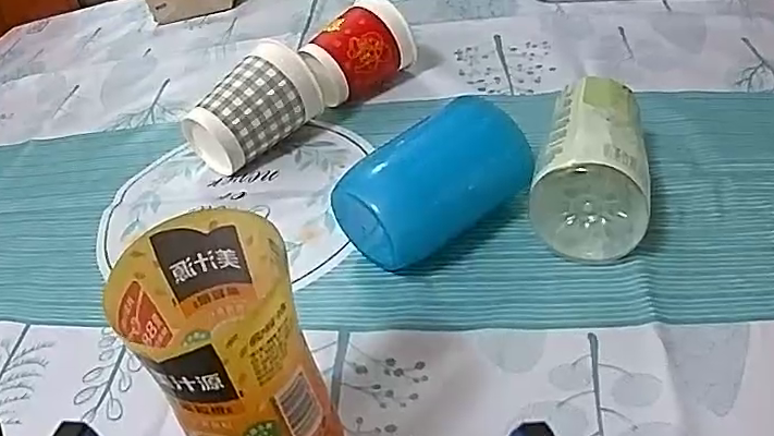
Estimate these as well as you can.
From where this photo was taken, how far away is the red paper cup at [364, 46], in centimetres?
Roughly 49.4 cm from the viewpoint.
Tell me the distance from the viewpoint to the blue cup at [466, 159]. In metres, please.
Estimated at 0.355 m.
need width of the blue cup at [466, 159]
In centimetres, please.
I'd estimate 6.4 cm.
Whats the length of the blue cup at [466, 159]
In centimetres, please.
It's 11.6 cm long.
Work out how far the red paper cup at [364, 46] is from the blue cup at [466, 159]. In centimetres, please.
I'd say 18.1 cm.
